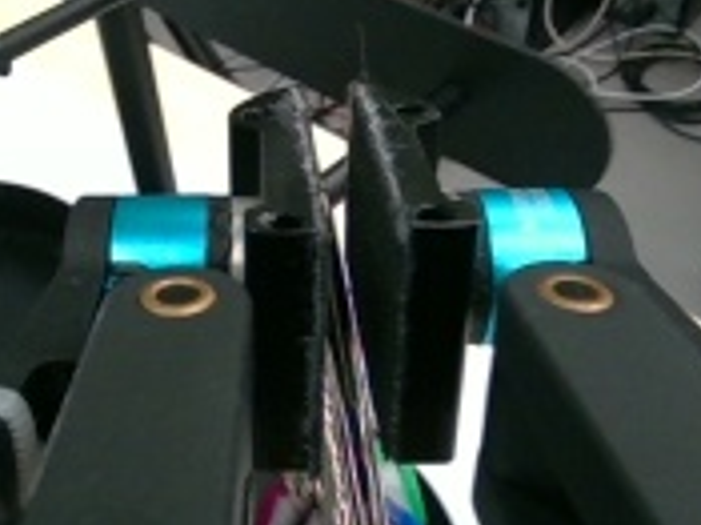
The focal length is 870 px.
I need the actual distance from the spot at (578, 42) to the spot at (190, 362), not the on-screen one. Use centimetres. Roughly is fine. 165 centimetres.
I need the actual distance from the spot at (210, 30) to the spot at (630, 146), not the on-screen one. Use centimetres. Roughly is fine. 137 centimetres.
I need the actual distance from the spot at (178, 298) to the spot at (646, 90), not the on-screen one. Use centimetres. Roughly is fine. 156 centimetres.
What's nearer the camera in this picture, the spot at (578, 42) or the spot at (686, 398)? The spot at (686, 398).
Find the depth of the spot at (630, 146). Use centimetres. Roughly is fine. 144 centimetres.
